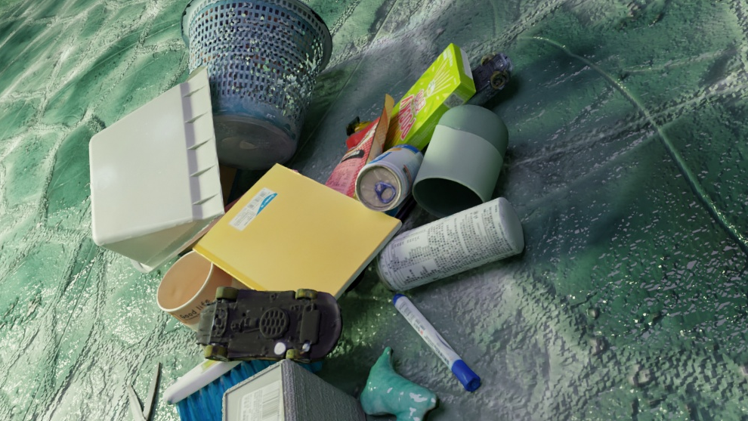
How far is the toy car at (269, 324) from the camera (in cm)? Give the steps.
Opposite edges: (198, 324), (341, 329)
Actual span ~ 13.6 cm
Apparent span = sqrt((341 - 198)**2 + (329 - 324)**2) = 143 px
Focal length ~ 690 px
Distance = focal length * actual span / apparent span = 690 * 13.6 / 143 = 65.6 cm
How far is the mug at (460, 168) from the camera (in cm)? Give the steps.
Opposite edges: (480, 106), (441, 217)
Actual span ~ 12.9 cm
Apparent span = sqrt((480 - 441)**2 + (217 - 106)**2) = 118 px
Distance = focal length * actual span / apparent span = 690 * 12.9 / 118 = 75.4 cm
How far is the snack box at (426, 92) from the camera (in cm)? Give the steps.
Opposite edges: (467, 56), (385, 149)
Actual span ~ 14.9 cm
Apparent span = sqrt((467 - 385)**2 + (149 - 56)**2) = 124 px
Distance = focal length * actual span / apparent span = 690 * 14.9 / 124 = 82.9 cm
